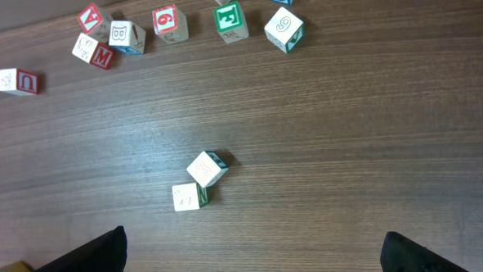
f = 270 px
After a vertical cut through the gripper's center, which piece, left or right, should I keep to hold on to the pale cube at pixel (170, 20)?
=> left
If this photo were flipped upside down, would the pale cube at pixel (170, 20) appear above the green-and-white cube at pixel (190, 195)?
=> no
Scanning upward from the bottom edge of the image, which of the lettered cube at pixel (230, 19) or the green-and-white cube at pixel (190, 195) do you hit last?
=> the lettered cube
